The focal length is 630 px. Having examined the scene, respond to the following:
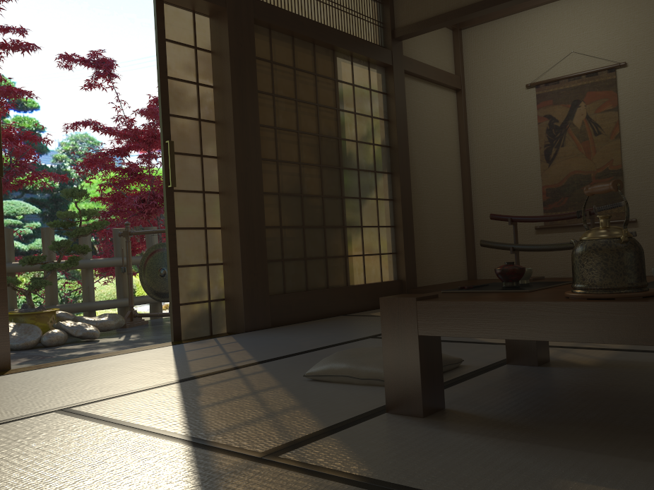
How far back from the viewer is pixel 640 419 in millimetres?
1700

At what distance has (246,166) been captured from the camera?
4337 mm

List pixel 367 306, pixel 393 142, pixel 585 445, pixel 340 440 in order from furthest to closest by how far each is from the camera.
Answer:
1. pixel 393 142
2. pixel 367 306
3. pixel 340 440
4. pixel 585 445

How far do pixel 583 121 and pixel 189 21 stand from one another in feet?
12.9

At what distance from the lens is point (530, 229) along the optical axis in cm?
654

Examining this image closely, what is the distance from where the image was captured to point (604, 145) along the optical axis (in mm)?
6031

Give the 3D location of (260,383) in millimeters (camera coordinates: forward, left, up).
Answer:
(2464, 260, -544)

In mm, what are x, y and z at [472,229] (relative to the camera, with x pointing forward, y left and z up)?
(6909, -1600, 174)

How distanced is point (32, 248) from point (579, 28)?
7.97 metres

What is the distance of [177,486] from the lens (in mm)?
1371

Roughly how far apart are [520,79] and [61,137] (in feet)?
22.9

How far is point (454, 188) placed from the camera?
22.3 ft

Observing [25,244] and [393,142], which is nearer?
[393,142]

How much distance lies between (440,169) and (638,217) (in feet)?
6.32

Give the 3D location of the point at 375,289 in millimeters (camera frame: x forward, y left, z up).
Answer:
(5513, -424, -388)

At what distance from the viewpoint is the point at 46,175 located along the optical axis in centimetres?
649

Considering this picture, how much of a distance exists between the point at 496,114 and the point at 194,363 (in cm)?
487

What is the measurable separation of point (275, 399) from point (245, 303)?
7.02 ft

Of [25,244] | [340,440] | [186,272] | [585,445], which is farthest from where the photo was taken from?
[25,244]

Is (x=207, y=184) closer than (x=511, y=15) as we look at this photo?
Yes

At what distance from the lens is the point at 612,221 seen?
5.99 meters

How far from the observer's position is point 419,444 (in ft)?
5.18

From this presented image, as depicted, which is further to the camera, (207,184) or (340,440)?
(207,184)
